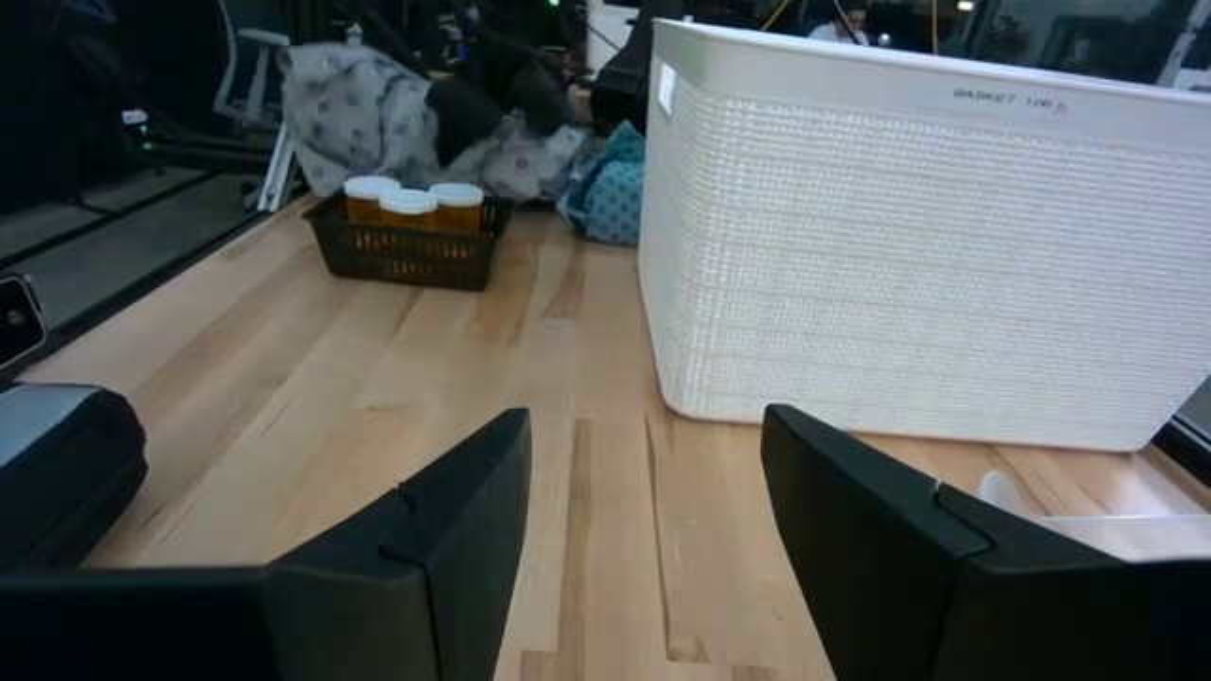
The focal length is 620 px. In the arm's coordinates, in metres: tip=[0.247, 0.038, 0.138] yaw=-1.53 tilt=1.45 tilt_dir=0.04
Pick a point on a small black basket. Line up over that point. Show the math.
Small black basket: pixel (371, 252)
Spot straight below the gripper: below the picture
Error right in the picture ≈ -0.185 m
Error up in the picture ≈ 0.373 m
Picture right, in the arm's axes = (cos(yaw), sin(yaw)) = (cos(-1.53), sin(-1.53)) = (0.041, -0.999)
Picture up, in the arm's axes = (-sin(yaw), cos(yaw)) = (0.999, 0.041)
Move = error right * picture right + error up * picture up = -0.185 * (0.041, -0.999) + 0.373 * (0.999, 0.041) = (0.365, 0.200) m
Target = tip + move = (0.247, 0.038) + (0.365, 0.200) = (0.612, 0.238) m
Distance to move = sqrt(0.365^2 + 0.200^2) = 0.416 m
Already lined up (within 0.02 m)? 0.416 >= 0.02, so no
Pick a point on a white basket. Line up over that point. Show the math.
White basket: pixel (928, 239)
Spot straight below the gripper: below the picture
Error right in the picture ≈ 0.162 m
Error up in the picture ≈ 0.222 m
Picture right, in the arm's axes = (cos(yaw), sin(yaw)) = (cos(-1.53), sin(-1.53)) = (0.041, -0.999)
Picture up, in the arm's axes = (-sin(yaw), cos(yaw)) = (0.999, 0.041)
Move = error right * picture right + error up * picture up = 0.162 * (0.041, -0.999) + 0.222 * (0.999, 0.041) = (0.228, -0.153) m
Target = tip + move = (0.247, 0.038) + (0.228, -0.153) = (0.475, -0.115) m
Distance to move = sqrt(0.228^2 + (-0.153)^2) = 0.275 m
Already lined up (within 0.02 m)? 0.275 >= 0.02, so no
